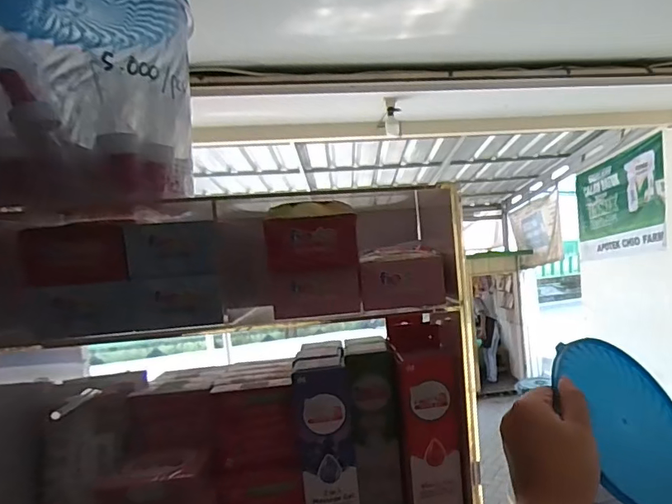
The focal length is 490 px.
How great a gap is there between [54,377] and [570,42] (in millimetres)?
2623

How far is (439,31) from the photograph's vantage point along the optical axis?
2198 mm

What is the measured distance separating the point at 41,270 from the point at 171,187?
0.331 feet

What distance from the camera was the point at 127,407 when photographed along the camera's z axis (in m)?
0.42

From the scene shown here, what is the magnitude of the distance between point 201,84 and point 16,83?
6.723 feet

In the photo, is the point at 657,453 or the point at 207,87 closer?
the point at 657,453

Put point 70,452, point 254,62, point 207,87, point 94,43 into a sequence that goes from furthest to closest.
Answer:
point 207,87, point 254,62, point 70,452, point 94,43

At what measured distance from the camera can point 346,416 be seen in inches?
14.71

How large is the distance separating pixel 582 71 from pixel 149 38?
2.71 m

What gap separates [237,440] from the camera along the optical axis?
0.39 metres

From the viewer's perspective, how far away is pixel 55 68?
1.127 ft

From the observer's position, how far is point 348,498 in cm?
37.4

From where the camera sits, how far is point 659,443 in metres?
0.37

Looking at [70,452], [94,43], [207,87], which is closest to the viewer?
[94,43]

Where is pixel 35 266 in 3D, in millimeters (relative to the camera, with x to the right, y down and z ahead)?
(-198, 12, 374)

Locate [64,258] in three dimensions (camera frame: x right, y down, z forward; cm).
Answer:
(-17.7, 0.7, 36.9)

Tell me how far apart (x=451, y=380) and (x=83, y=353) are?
0.32 meters

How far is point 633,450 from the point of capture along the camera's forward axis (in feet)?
1.16

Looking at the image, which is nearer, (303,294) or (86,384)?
(303,294)

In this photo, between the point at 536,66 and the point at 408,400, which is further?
the point at 536,66

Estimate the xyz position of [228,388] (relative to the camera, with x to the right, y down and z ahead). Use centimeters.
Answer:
(-8.2, 11.2, 40.9)

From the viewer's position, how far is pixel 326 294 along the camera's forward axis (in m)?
0.38

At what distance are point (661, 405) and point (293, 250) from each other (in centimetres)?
36.6
